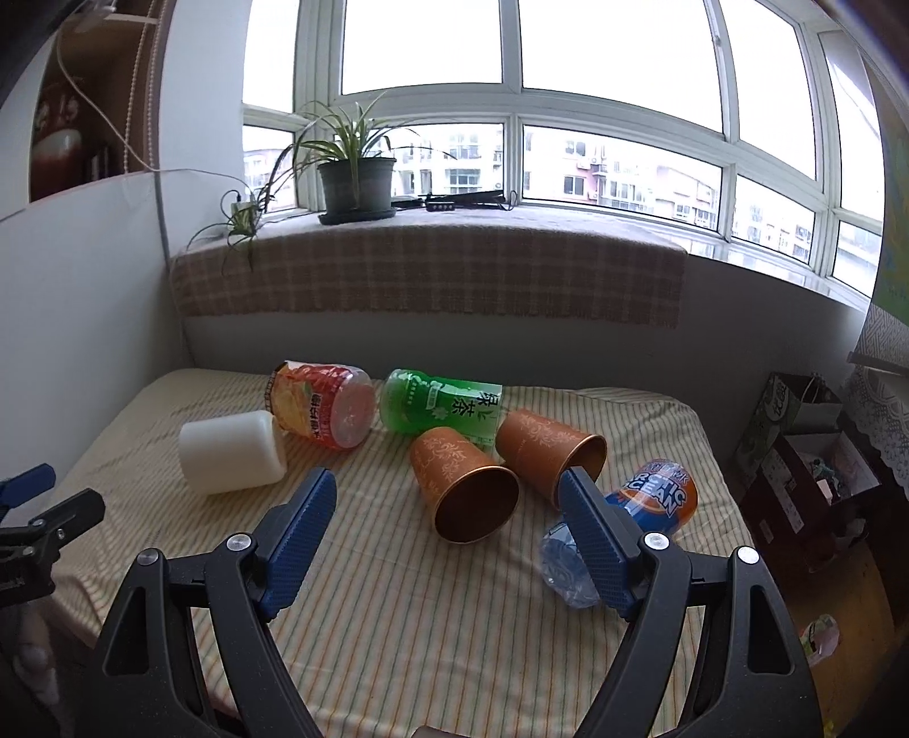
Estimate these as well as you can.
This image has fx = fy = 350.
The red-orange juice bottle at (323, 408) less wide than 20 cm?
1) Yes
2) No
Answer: 1)
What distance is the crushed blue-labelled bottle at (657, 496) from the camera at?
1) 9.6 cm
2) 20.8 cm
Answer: 2)
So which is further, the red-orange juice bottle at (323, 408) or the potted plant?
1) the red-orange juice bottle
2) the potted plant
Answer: 2)
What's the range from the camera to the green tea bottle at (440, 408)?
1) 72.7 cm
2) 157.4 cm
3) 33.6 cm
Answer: 3)
